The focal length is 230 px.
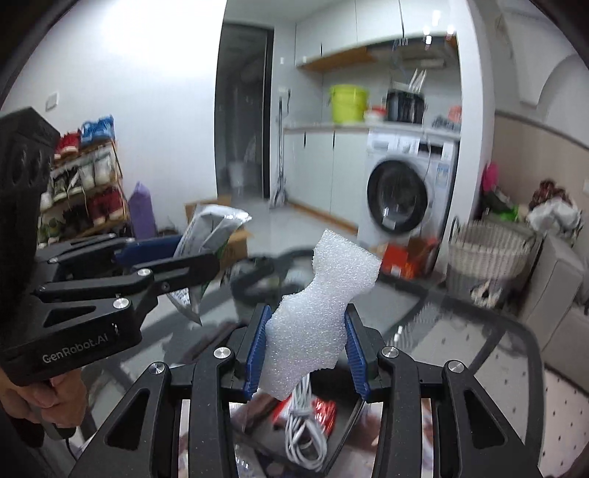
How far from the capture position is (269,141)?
2.048 metres

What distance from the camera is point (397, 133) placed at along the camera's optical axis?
1.119 metres

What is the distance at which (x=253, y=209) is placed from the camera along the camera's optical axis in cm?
224.0

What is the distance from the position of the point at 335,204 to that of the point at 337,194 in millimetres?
86

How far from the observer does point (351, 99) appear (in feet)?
4.525

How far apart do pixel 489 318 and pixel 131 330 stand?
1.847ft

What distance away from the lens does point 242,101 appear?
1947mm

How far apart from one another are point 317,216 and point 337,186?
397 mm

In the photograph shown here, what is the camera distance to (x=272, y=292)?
1.579ft

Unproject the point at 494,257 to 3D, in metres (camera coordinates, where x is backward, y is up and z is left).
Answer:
(-0.703, -0.010, -0.793)

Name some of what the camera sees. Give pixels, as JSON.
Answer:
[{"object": "glass table", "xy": [460, 331]}]

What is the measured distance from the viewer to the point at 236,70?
1729 mm

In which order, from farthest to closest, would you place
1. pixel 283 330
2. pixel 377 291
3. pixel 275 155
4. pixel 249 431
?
pixel 275 155, pixel 377 291, pixel 249 431, pixel 283 330

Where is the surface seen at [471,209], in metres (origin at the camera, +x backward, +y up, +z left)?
(-0.948, 0.246, -0.884)

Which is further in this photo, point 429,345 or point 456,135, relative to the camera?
point 456,135

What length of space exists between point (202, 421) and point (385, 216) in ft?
4.600

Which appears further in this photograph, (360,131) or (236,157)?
(236,157)

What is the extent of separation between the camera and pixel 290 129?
78.41 inches
